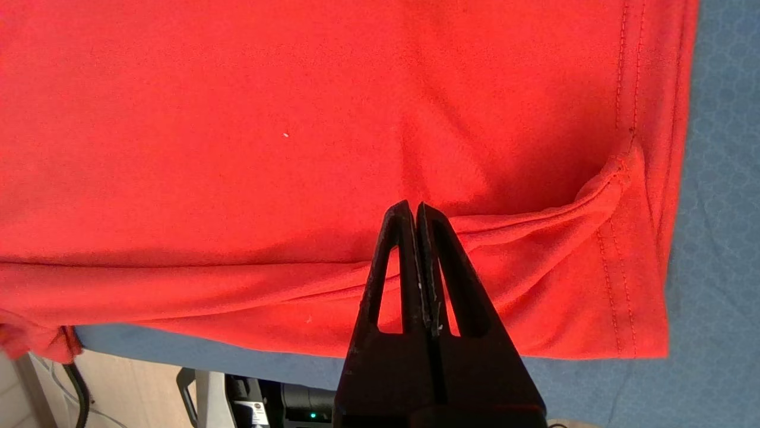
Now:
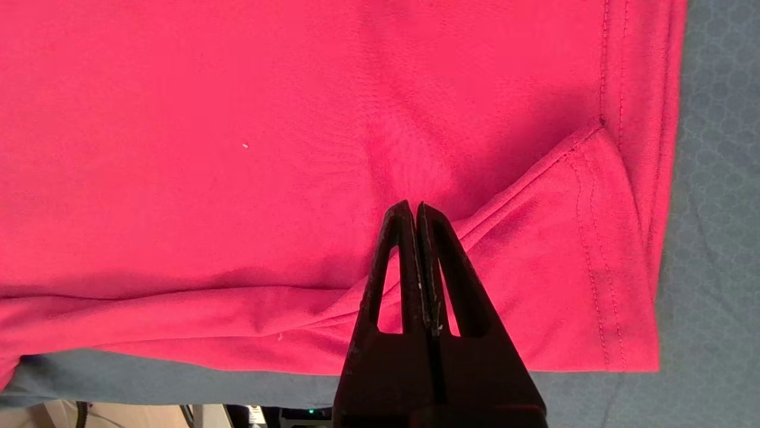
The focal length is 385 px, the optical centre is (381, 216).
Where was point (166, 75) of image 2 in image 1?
[216, 68]
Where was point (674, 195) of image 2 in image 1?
[683, 191]
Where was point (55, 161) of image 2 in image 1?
[105, 146]
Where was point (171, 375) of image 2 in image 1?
[196, 356]
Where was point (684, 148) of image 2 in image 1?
[693, 148]
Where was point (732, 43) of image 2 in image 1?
[738, 53]
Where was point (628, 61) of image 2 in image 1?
[643, 67]
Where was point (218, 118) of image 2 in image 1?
[261, 109]
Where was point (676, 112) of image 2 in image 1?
[686, 114]
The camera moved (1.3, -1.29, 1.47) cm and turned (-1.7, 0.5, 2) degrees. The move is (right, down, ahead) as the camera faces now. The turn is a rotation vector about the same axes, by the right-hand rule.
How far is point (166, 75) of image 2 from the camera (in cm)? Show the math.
In image 1: (216, 68)
Lens distortion: small
Without the rotation = (216, 68) rotated by (1.7, -0.5, -2) degrees = (205, 60)
Disparity in x = 205 - 166 = 39 px
Pixels from centre = 205 - 381 = -176 px
Depth = (focal length * move right - pixels from centre * move ahead) / disparity = (385 * 1.3 - (-176) * 1.47) / 39 = (500.5 - (-258.72)) / 39 = 759.22 / 39 = 19.5 cm
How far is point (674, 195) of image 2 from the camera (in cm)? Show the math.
In image 1: (683, 191)
Lens distortion: small
Without the rotation = (683, 191) rotated by (1.7, -0.5, -2) degrees = (677, 169)
Disparity in y = 169 - 195 = -26 px
Pixels from centre = 169 - 216 = -47 px
Depth = (focal length * move down - pixels from centre * move ahead) / disparity = (385 * (-1.29) - (-47) * 1.47) / (-26) = (-496.65 - (-69.09)) / (-26) = -427.56 / (-26) = 16.4 cm
